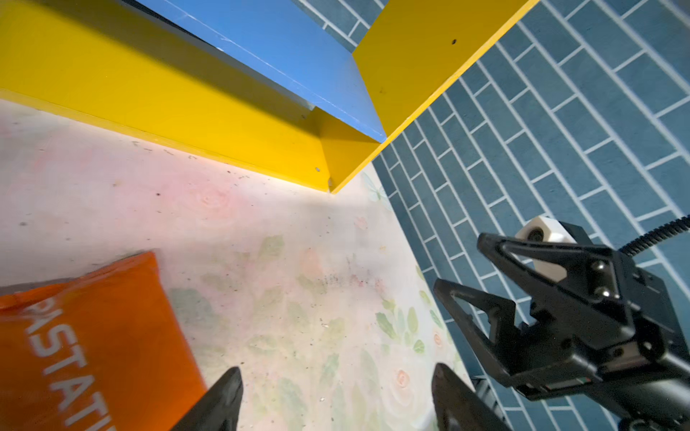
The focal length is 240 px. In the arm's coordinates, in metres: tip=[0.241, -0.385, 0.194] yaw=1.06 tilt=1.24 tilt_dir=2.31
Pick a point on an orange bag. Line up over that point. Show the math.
Orange bag: pixel (99, 365)
Where the gripper would land: (186, 408)
Offset right in the picture ≈ -0.068 m
Offset up in the picture ≈ 0.016 m
Picture right, in the arm's axes = (cos(yaw), sin(yaw)) = (cos(1.06), sin(1.06)) = (0.489, 0.872)
Picture up, in the arm's axes = (-sin(yaw), cos(yaw)) = (-0.872, 0.489)
Move = offset right × picture right + offset up × picture up = -0.068 × (0.489, 0.872) + 0.016 × (-0.872, 0.489) = (-0.047, -0.051) m
Goal = tip + move = (0.241, -0.385) + (-0.047, -0.051) = (0.194, -0.436) m
Distance to move = √((-0.047)² + (-0.051)²) = 0.069 m
Lined up before moving (within 0.02 m)? 0.069 ≥ 0.02, so no
